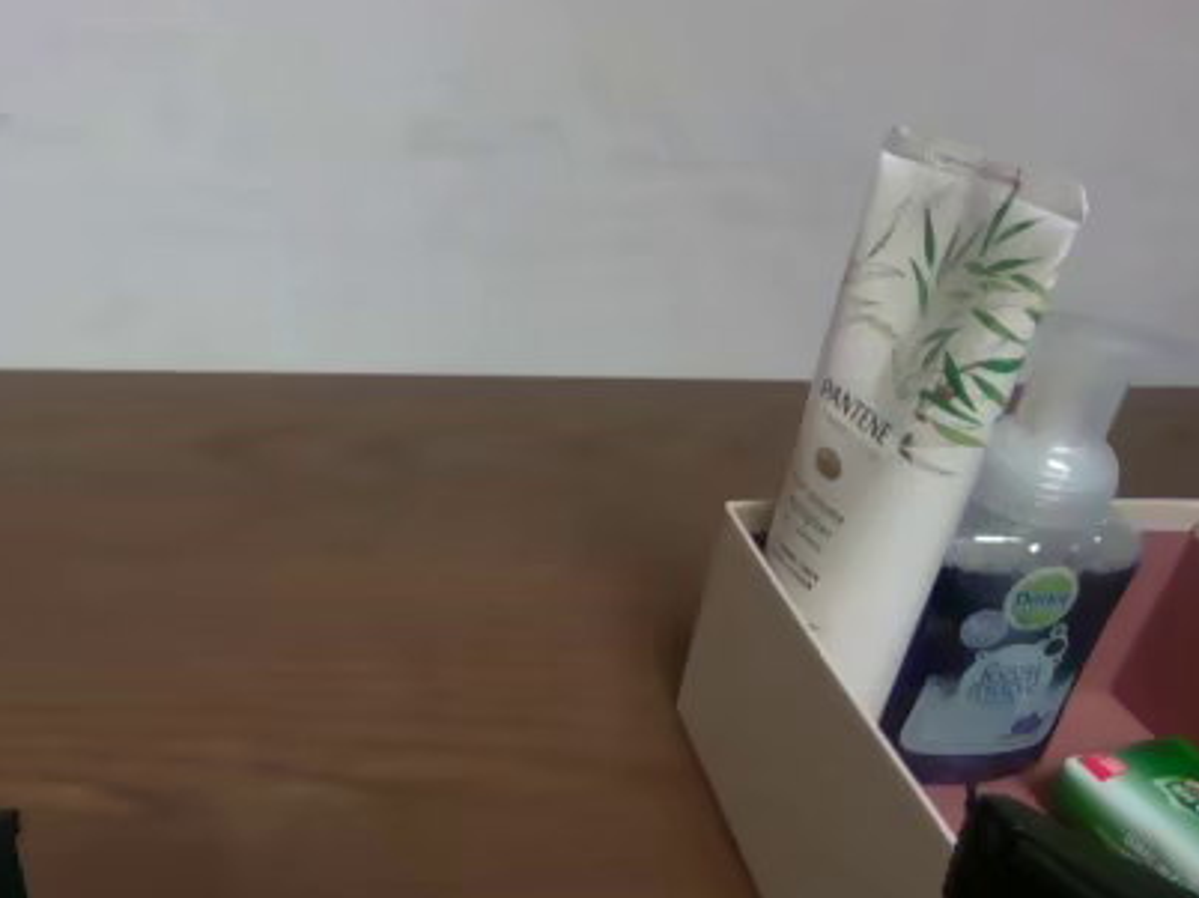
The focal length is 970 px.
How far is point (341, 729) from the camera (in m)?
0.348
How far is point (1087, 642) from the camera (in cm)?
31.6
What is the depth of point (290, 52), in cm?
51.7
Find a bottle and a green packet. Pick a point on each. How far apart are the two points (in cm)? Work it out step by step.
Bottle: at (1042, 553), depth ≈ 29.5 cm
Green packet: at (1149, 795), depth ≈ 30.5 cm
Offset across the image ≈ 8.8 cm
Depth offset = 30.5 - 29.5 = 1.0 cm
Straight-line distance = √(offset across the image² + depth offset²) = √(8.8² + 1.0²) = 8.9 cm
